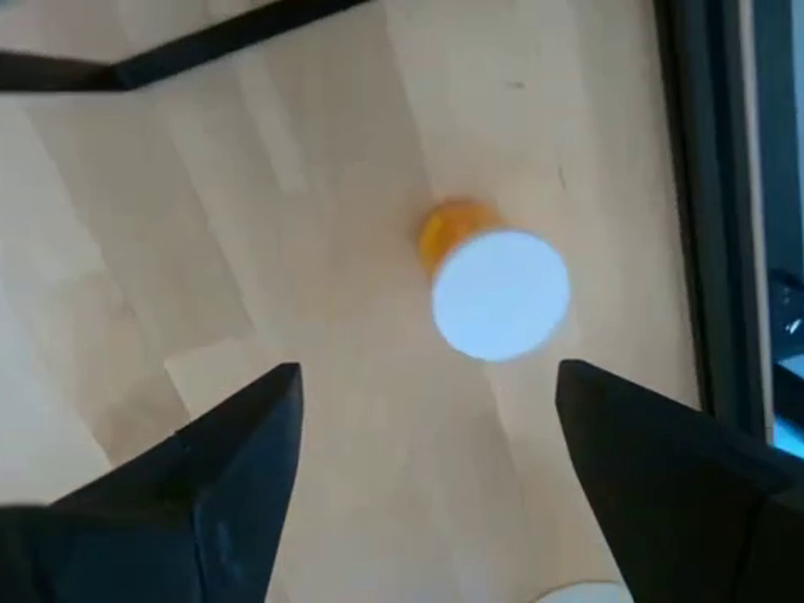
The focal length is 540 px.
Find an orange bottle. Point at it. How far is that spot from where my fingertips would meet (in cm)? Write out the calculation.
Where the fingertips would meet: at (423, 393), depth ≈ 10.9 cm
Orange bottle: at (488, 287), depth ≈ 17.2 cm
Forward = object depth − fingertip depth = 17.2 − 10.9 = 6.3 cm
Right of the fingertips ≈ 2.7 cm
Down from the fingertips ≈ -2.3 cm
Distance = √(forward² + right² + down²) = √(6.3² + 2.7² + (-2.3)²) = 7.2 cm
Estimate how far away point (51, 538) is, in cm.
3.9
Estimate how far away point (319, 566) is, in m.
0.279
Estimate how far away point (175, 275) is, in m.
0.226
